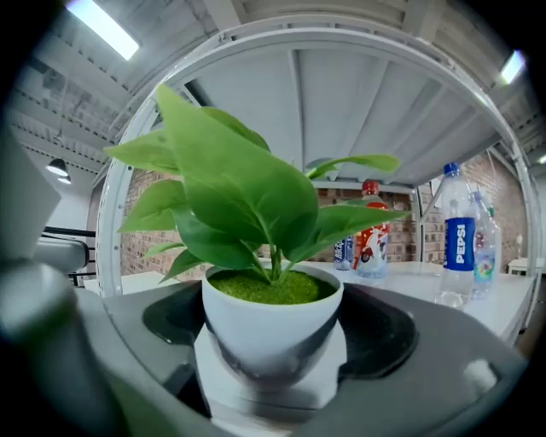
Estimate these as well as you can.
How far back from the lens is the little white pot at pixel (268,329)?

Relative to the camera, the little white pot at pixel (268,329) sits at a depth of 45 millimetres.

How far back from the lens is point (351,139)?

Relative to the camera, point (351,139) sits at a depth of 320 millimetres.

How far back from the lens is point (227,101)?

Relative to the camera, point (227,101) sits at a depth of 227 millimetres.

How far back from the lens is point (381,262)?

Relative to the camera, point (381,262) sits at a depth of 163 millimetres.

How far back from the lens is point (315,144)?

Relative to the camera, point (315,144) sits at a depth of 372 millimetres.

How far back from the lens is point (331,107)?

Relative to the camera, point (331,107) sits at a depth of 231 millimetres.

